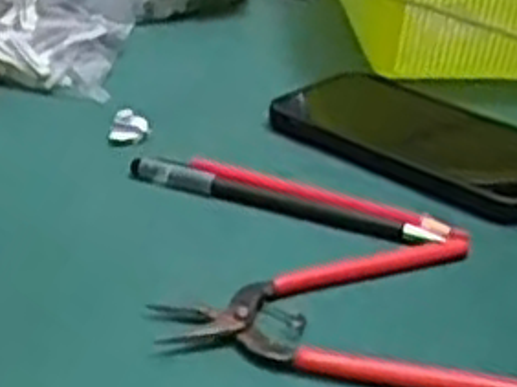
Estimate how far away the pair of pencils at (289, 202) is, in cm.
54.6
